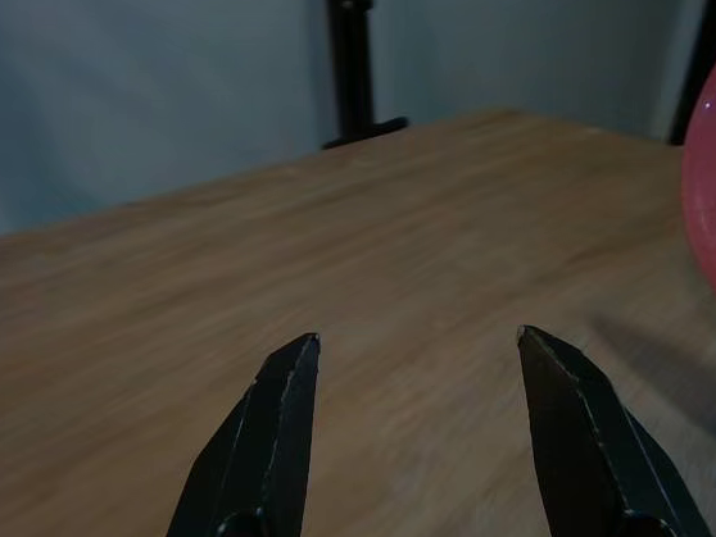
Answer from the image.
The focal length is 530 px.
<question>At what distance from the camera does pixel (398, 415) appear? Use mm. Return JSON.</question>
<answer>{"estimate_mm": 271}</answer>
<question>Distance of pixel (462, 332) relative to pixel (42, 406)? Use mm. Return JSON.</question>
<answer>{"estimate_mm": 250}</answer>
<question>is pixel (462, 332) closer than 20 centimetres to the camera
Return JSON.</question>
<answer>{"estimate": false}</answer>
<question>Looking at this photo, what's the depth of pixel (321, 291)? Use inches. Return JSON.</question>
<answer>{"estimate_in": 15.3}</answer>
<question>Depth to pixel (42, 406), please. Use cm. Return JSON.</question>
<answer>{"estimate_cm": 30.3}</answer>
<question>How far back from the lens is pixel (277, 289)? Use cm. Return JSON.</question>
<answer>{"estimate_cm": 39.8}</answer>
